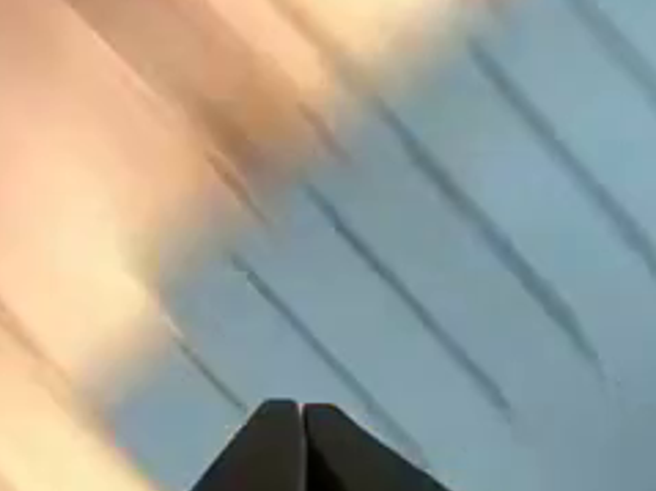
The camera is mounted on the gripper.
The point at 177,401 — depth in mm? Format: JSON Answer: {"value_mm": 285}
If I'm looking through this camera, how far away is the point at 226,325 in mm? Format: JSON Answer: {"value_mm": 281}
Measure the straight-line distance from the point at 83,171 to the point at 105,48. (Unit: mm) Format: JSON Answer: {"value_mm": 38}
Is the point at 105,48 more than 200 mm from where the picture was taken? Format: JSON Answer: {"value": true}
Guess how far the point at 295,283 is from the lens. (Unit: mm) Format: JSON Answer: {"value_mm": 280}
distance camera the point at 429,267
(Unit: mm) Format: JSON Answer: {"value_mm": 282}
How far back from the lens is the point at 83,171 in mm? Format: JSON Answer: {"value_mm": 270}
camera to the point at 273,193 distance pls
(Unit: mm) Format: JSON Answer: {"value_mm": 276}
